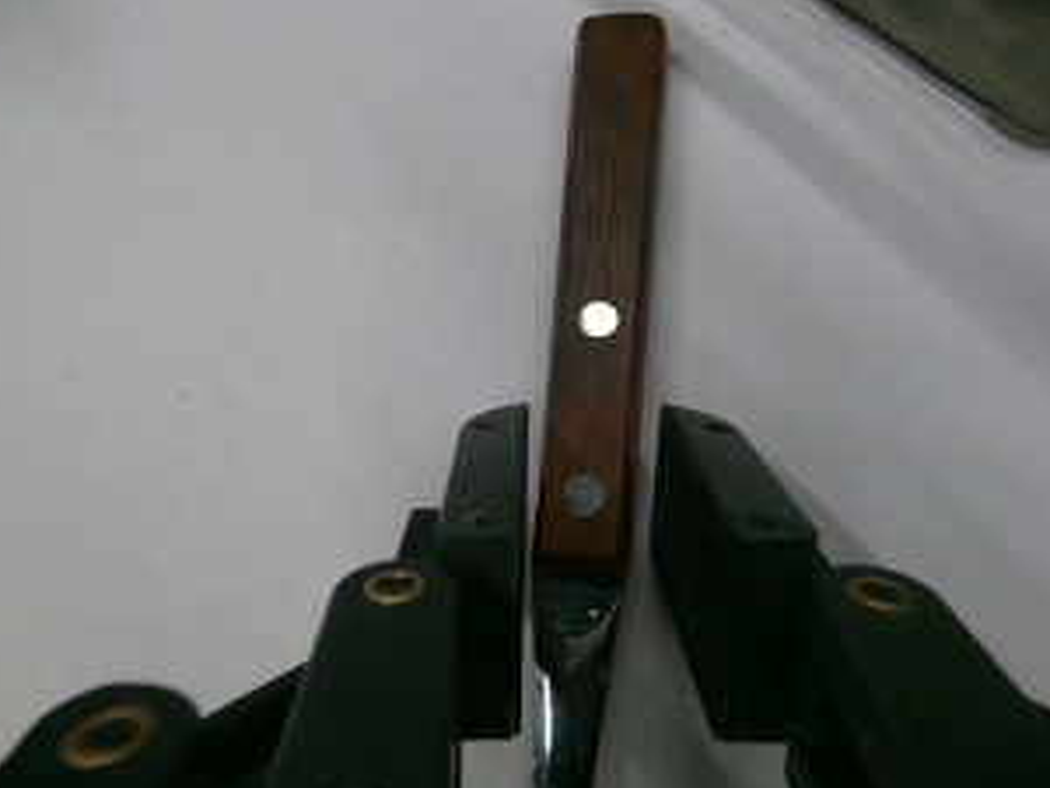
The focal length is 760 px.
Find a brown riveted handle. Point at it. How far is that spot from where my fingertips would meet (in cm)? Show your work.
Where the fingertips would meet: pixel (577, 454), depth: about 11.2 cm
Brown riveted handle: pixel (582, 541), depth: about 8.5 cm
Forward = object depth - fingertip depth = 8.5 - 11.2 = -2.7 cm
Right of the fingertips: about -0.1 cm
Down from the fingertips: about 0.8 cm
Distance = sqrt(forward^2 + right^2 + down^2) = sqrt((-2.7)^2 + (-0.1)^2 + 0.8^2) = 2.8 cm
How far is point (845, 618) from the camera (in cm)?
6.2
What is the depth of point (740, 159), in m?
0.131
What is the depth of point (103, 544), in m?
0.119
